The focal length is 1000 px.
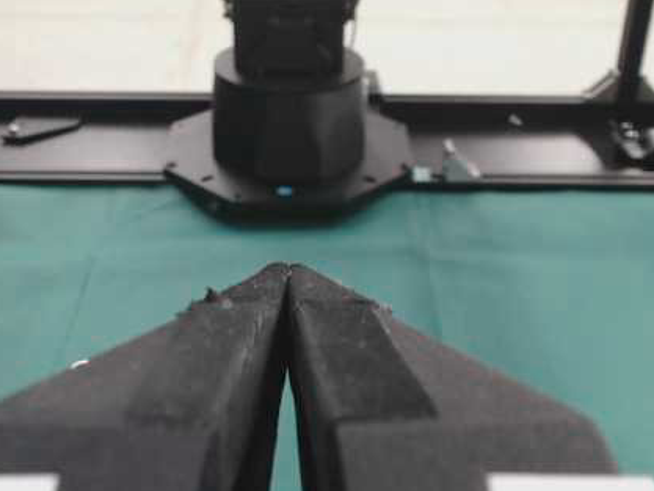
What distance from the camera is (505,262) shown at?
65.3 centimetres

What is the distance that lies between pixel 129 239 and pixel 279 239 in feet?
0.32

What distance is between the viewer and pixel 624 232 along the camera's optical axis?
2.283ft

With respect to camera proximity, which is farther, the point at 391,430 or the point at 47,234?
the point at 47,234

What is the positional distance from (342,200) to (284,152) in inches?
2.00

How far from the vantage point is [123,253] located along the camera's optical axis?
0.63 m

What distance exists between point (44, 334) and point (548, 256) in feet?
1.07

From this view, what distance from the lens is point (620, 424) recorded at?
0.54 m

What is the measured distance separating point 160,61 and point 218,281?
6.876 ft

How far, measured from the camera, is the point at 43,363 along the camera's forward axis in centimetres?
53.0

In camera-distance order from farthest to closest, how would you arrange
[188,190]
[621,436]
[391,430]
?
1. [188,190]
2. [621,436]
3. [391,430]

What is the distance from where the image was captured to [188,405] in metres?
0.07

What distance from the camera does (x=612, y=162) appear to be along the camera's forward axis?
2.619ft

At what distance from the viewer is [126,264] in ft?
2.04

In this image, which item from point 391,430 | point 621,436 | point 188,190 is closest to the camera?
point 391,430

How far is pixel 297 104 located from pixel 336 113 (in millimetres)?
33

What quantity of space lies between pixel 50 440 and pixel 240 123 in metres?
0.63

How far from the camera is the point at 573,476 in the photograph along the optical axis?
0.196 ft

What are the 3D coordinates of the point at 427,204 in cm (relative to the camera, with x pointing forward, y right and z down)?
(70.7, 7.0, -2.9)

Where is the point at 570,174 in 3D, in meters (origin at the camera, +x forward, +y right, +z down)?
(0.758, 0.182, -0.053)

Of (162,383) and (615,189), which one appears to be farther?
(615,189)

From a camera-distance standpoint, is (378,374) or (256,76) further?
(256,76)

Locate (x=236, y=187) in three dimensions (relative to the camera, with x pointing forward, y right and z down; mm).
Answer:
(682, -62, -40)
